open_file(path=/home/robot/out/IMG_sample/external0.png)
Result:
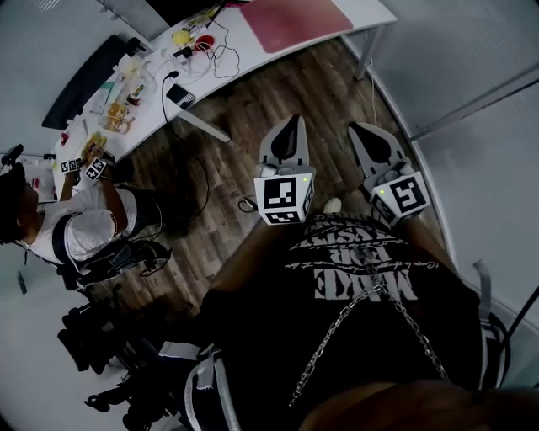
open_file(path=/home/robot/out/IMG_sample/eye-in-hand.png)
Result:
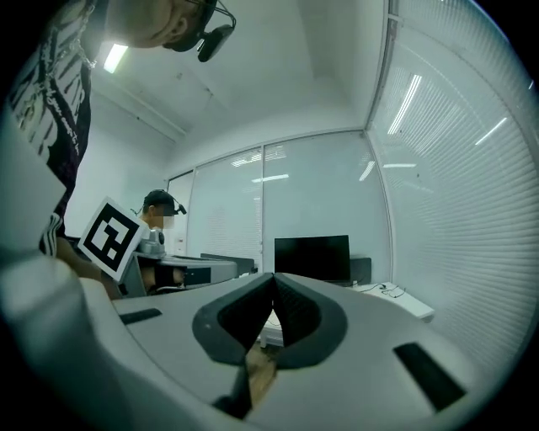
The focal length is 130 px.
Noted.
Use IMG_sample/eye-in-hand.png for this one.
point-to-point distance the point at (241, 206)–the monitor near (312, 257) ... 3.2 ft
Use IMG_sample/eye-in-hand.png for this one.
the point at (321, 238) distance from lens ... 3.2 ft
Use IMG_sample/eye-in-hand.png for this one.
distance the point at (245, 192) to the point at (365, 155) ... 4.6 ft
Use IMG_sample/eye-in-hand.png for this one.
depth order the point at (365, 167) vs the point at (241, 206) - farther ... the point at (241, 206)
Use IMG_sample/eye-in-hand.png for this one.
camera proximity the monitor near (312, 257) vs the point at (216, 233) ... the monitor near (312, 257)
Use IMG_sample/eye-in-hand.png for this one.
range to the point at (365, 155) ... 3.6 ft
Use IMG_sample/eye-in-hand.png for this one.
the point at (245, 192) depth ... 4.9 ft
